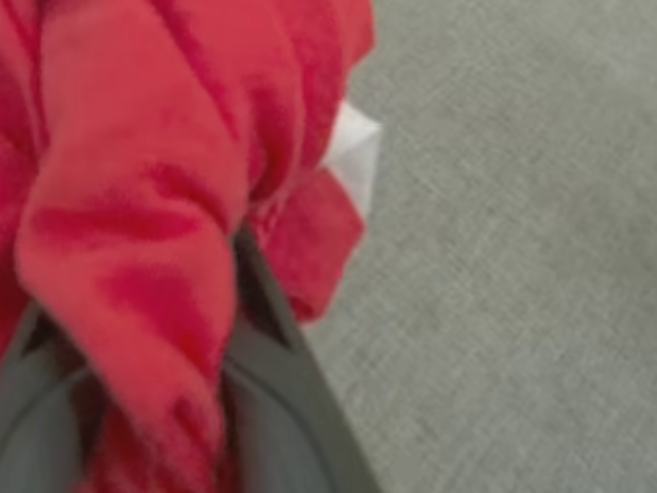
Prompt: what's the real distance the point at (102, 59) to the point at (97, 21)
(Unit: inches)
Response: 0.2 in

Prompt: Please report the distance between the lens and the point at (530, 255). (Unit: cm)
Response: 21.7 cm

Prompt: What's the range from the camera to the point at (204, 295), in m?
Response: 0.078 m

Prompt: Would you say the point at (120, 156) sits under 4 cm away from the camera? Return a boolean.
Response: False

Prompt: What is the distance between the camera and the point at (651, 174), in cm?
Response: 26.3 cm

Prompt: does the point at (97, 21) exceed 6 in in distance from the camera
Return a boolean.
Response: False

